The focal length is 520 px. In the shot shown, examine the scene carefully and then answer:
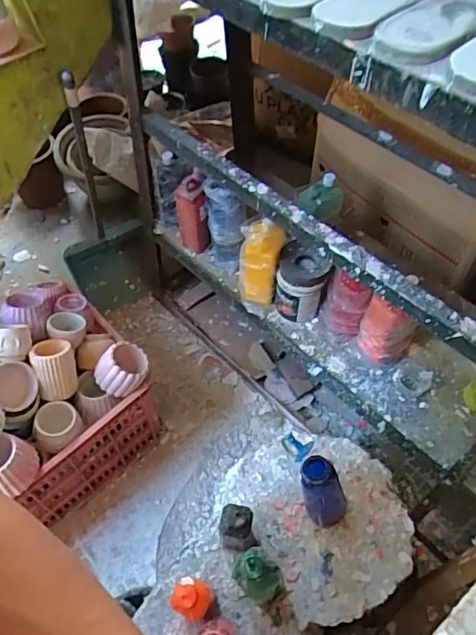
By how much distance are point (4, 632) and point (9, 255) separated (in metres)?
1.73

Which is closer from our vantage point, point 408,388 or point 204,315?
point 408,388

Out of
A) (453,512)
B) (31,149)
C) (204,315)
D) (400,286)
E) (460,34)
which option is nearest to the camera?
(460,34)

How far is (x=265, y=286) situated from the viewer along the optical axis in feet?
3.87

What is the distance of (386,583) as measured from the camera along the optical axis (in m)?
0.87

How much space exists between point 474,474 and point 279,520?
0.40 meters

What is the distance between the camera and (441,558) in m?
1.21

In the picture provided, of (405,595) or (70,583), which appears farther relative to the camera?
(405,595)

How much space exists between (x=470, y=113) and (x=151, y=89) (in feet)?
5.43

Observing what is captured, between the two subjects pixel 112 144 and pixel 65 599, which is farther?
pixel 112 144

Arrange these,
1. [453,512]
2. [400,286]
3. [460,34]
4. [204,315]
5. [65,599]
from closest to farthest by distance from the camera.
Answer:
[65,599]
[460,34]
[400,286]
[453,512]
[204,315]

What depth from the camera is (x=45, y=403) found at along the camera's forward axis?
1088 mm

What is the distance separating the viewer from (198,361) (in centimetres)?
153.6

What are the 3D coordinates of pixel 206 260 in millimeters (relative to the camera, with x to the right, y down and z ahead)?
(-81, -149, 1347)

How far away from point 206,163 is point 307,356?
49.1 centimetres

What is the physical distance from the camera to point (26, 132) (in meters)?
1.05

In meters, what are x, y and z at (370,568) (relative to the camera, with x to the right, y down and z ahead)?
(0.226, 0.428, 0.881)

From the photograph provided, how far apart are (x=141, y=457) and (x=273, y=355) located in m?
0.47

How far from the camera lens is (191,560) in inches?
35.23

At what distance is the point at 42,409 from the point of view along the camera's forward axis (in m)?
1.09

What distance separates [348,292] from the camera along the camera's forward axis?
3.477 feet

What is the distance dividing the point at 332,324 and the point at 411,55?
63.3 centimetres

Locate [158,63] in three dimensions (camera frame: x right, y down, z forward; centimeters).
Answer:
(-32.0, -102.4, 209.6)
